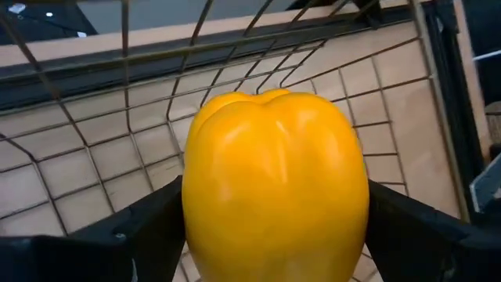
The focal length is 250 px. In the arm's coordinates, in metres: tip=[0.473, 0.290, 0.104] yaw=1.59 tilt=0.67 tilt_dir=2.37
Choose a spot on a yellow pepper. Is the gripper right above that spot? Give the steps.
Yellow pepper: at (273, 188)
Where the gripper would land: (276, 188)
Error right in the picture ≈ -0.015 m
Error up in the picture ≈ 0.002 m
Picture right, in the arm's axes = (cos(yaw), sin(yaw)) = (cos(1.59), sin(1.59)) = (-0.019, 1.000)
Picture up, in the arm's axes = (-sin(yaw), cos(yaw)) = (-1.000, -0.019)
Move = error right × picture right + error up × picture up = -0.015 × (-0.019, 1.000) + 0.002 × (-1.000, -0.019) = (-0.002, -0.015) m
Goal = tip + move = (0.473, 0.290) + (-0.002, -0.015) = (0.471, 0.275) m
Distance to move = √((-0.002)² + (-0.015)²) = 0.015 m
Lined up (within 0.02 m)? 0.015 < 0.02, so yes
